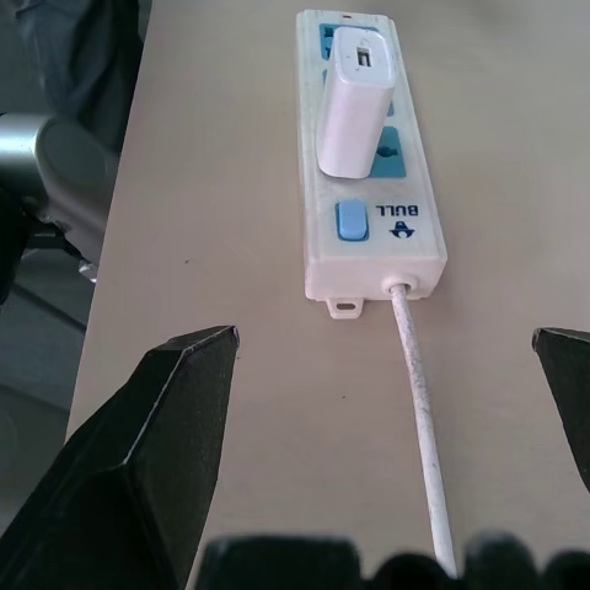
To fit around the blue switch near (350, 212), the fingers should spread 0.5 inches.
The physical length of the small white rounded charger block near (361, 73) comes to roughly 2.2 inches.
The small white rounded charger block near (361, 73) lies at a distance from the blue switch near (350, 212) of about 2.0 inches.
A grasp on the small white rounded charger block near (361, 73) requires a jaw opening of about 0.9 inches.
